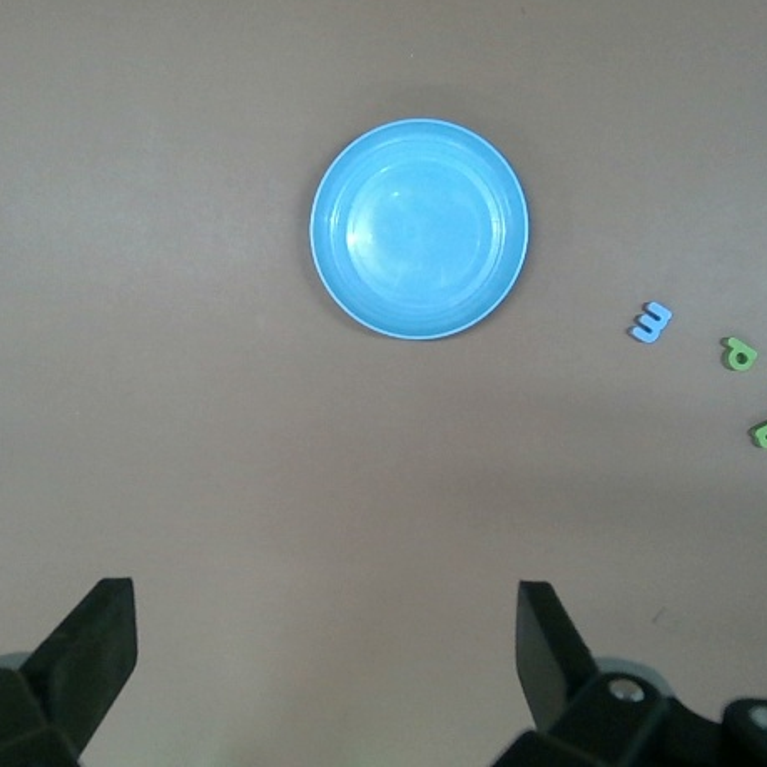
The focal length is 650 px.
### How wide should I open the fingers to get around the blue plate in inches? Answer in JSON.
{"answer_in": 7.8}

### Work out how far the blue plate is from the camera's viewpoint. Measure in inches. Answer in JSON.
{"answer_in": 24.0}

